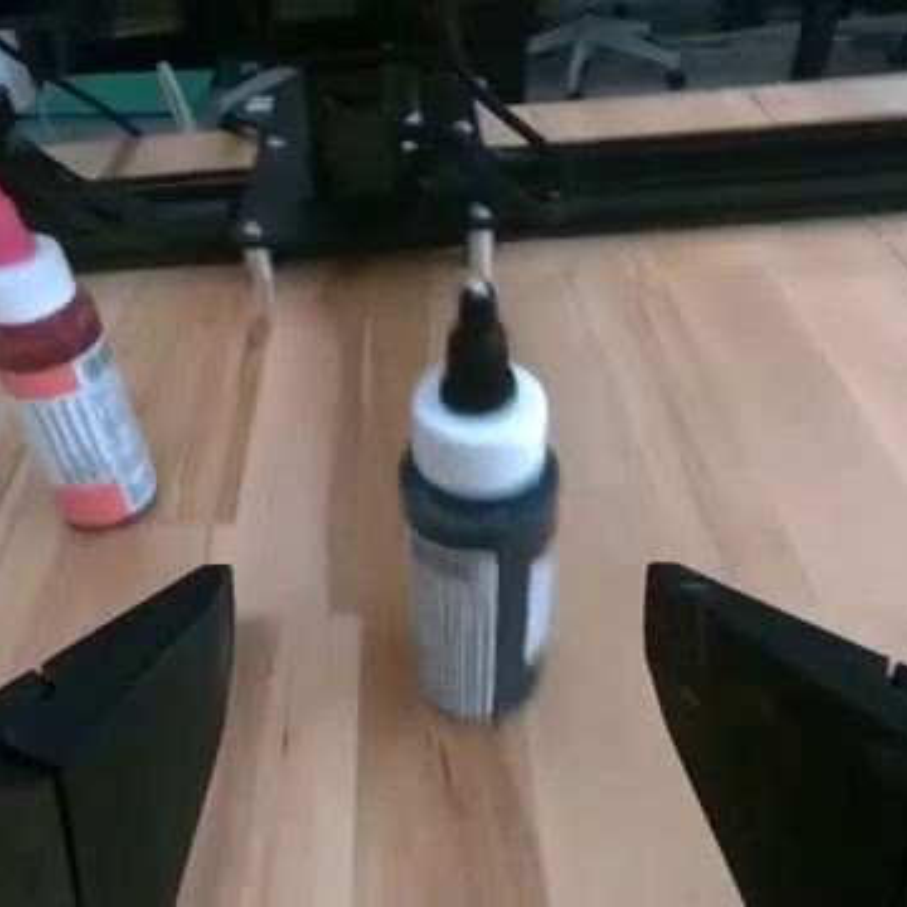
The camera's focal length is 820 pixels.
Question: would 3 cm of forward travel leave the gripper short of the dark bottle
Answer yes or no.
Answer: Yes.

Question: How far must the arm move sideways so the gripper is aligned with the dark bottle (centimetres)? Use signs: + is right.
Answer: 1.1

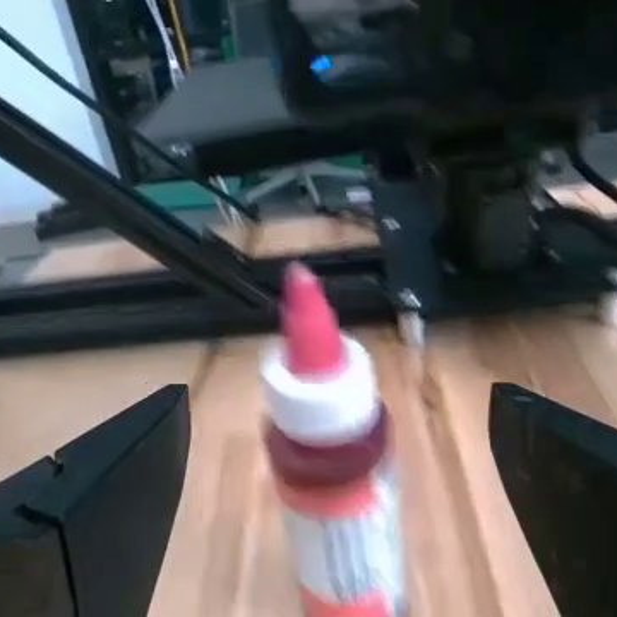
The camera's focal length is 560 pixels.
Question: would 4 cm of forward travel leave the gripper short of the pink bottle at 328,449
Answer yes or no.
Answer: No.

